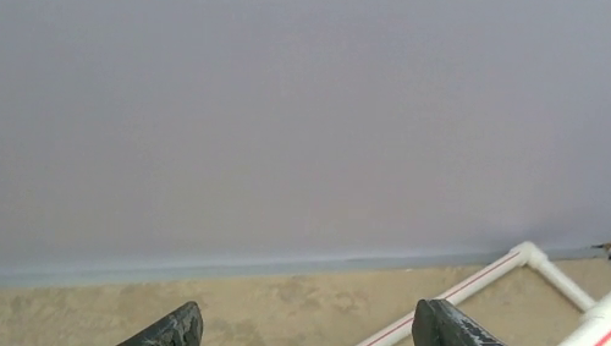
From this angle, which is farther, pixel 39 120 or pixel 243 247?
pixel 243 247

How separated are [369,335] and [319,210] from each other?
0.185 metres

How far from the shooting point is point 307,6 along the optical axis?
530 millimetres

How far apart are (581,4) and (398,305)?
0.453 m

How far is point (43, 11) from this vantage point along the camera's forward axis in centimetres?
49.3

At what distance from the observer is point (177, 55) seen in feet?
1.775

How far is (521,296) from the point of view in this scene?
0.804m

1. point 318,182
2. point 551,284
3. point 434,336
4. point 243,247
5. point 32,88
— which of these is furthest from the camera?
point 551,284

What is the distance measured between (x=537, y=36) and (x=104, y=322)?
624 mm

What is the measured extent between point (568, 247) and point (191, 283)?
66.3 centimetres

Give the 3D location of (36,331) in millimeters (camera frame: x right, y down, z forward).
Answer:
(-319, 190, 632)

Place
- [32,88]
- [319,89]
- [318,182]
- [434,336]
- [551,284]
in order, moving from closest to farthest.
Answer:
[434,336] < [32,88] < [319,89] < [318,182] < [551,284]

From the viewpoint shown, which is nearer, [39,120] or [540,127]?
[39,120]

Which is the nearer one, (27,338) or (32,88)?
(32,88)

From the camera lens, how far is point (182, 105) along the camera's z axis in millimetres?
580

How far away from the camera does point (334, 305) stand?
28.88 inches

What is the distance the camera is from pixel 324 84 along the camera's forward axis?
0.594 m

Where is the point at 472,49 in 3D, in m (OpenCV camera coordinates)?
(0.191, -0.140, 0.599)

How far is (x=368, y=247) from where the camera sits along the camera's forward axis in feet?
2.626

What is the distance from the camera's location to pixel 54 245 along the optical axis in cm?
67.7

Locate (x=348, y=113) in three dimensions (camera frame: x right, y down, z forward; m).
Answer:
(0.053, -0.069, 0.626)

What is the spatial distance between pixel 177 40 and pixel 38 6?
118mm

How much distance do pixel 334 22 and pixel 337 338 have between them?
40.1cm
